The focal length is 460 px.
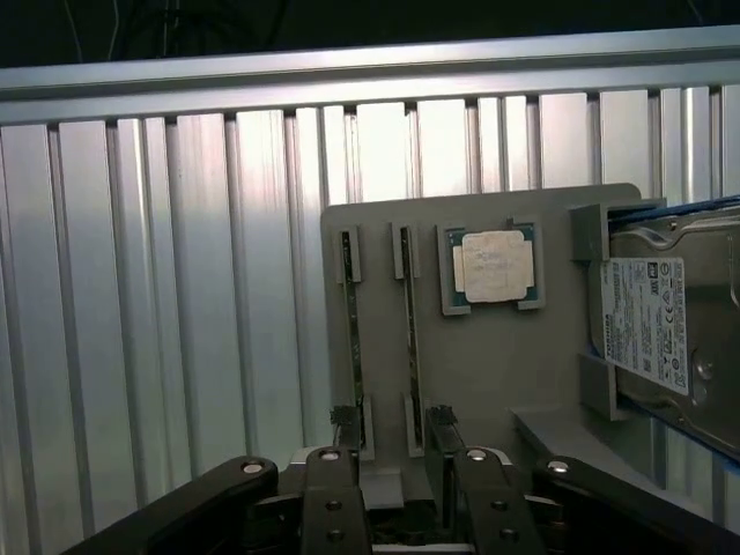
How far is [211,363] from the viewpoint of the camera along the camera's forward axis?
0.305 meters

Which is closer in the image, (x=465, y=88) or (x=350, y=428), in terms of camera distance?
(x=350, y=428)

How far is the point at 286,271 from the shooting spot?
302 millimetres

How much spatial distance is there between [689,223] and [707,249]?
0.017 m

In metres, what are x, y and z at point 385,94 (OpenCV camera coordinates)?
(0.011, -0.123, 0.296)

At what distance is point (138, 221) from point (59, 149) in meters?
0.074

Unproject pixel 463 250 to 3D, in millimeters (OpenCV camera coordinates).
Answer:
(58, -20, 278)

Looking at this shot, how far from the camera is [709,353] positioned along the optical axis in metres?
0.184

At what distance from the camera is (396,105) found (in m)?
0.297

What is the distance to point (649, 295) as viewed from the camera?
221 mm

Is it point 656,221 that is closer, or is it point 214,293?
point 656,221

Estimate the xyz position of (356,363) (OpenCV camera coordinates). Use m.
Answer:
(-0.008, 0.050, 0.283)

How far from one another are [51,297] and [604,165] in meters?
0.379

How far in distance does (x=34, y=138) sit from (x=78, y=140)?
0.030 metres

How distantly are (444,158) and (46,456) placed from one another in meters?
0.337

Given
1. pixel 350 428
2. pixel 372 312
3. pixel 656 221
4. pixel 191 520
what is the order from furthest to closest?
pixel 372 312, pixel 656 221, pixel 350 428, pixel 191 520

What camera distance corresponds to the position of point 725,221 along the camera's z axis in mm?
172

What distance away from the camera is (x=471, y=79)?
295mm

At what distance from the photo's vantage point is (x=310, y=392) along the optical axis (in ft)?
1.001

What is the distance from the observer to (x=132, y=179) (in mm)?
301

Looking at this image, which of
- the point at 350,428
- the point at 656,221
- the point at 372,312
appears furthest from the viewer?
the point at 372,312

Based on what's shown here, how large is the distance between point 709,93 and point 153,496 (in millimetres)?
461
